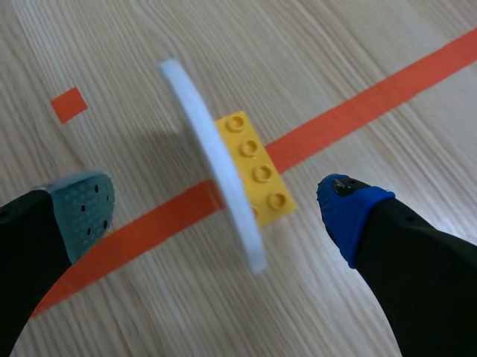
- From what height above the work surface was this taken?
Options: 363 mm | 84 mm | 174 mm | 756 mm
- 174 mm
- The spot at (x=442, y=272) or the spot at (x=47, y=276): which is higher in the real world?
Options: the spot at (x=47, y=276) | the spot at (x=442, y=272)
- the spot at (x=442, y=272)
